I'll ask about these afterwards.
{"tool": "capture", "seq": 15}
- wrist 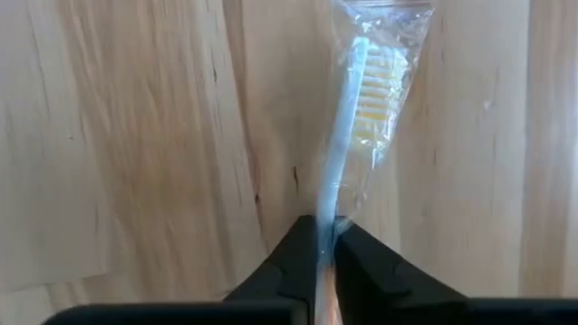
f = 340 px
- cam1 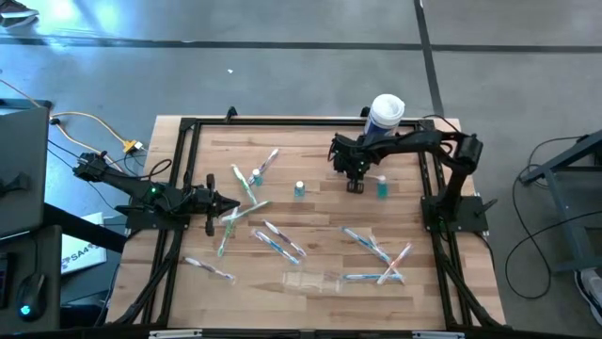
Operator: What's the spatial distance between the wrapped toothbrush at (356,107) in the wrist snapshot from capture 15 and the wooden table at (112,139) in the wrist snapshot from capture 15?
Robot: ~0.062 meters.
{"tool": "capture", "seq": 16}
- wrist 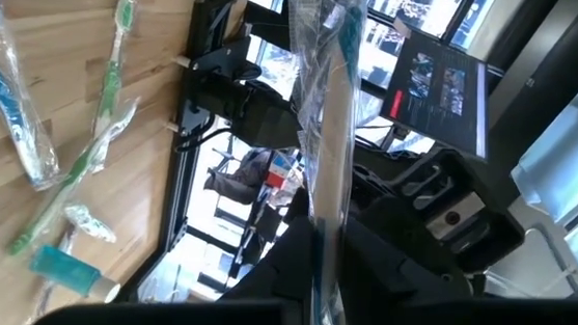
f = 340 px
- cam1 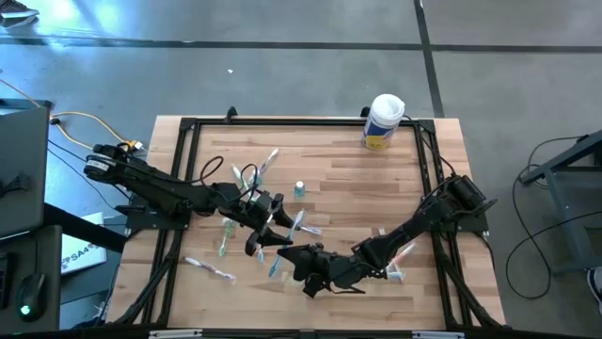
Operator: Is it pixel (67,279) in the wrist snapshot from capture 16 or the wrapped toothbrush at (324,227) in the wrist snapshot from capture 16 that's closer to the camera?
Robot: The wrapped toothbrush at (324,227) in the wrist snapshot from capture 16.
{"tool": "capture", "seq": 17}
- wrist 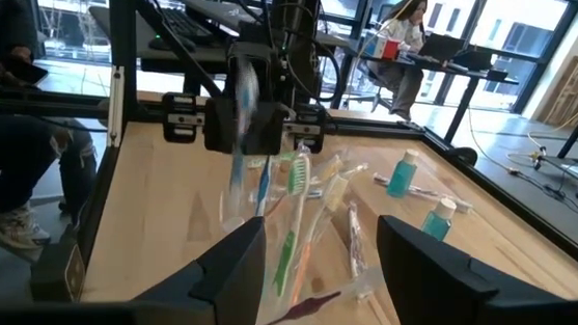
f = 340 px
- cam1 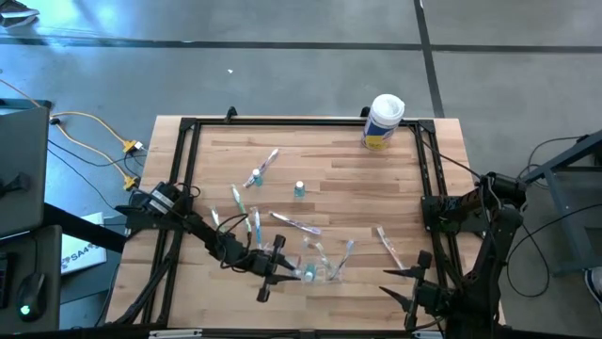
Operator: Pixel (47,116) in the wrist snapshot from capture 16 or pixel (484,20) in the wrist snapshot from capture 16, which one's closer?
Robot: Pixel (47,116) in the wrist snapshot from capture 16.
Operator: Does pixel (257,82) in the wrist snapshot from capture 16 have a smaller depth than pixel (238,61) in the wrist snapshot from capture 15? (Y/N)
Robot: N.
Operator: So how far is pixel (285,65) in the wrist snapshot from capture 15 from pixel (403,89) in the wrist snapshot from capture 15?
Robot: ~0.031 meters.
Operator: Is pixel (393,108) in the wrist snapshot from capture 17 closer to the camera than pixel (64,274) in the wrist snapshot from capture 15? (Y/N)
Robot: N.
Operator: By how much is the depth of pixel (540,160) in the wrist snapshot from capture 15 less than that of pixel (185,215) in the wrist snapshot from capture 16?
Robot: 0.626 meters.
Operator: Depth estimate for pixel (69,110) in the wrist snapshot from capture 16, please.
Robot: ~0.307 meters.
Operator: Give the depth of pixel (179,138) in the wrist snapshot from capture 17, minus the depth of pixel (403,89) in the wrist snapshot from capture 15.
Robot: 0.304 meters.
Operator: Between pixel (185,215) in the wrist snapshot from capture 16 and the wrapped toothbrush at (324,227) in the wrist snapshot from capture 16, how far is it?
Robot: ~0.676 meters.
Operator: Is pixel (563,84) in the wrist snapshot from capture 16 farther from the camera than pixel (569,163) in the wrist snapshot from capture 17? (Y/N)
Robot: N.
